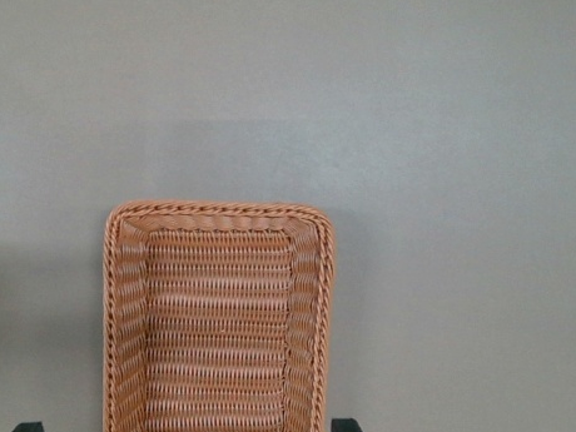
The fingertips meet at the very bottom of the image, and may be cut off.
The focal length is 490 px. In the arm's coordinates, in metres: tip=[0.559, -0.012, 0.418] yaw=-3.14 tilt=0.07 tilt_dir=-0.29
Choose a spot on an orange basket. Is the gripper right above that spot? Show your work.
Orange basket: at (219, 287)
Spot straight below the gripper: (232, 270)
Offset right in the image ≈ -0.016 m
Offset up in the image ≈ -0.020 m
Image right, in the arm's axes = (cos(yaw), sin(yaw)) = (cos(-3.14), sin(-3.14)) = (-1.000, -0.002)
Image up, in the arm's axes = (-sin(yaw), cos(yaw)) = (0.002, -1.000)
Move = offset right · image right + offset up · image up = -0.016 · (-1.000, -0.002) + (-0.020) · (0.002, -1.000) = (0.016, 0.020) m
Target = tip + move = (0.559, -0.012) + (0.016, 0.020) = (0.575, 0.008) m
Distance to move = √(0.016² + 0.020²) = 0.026 m
Lined up (within 0.02 m)? 0.026 ≥ 0.02, so no
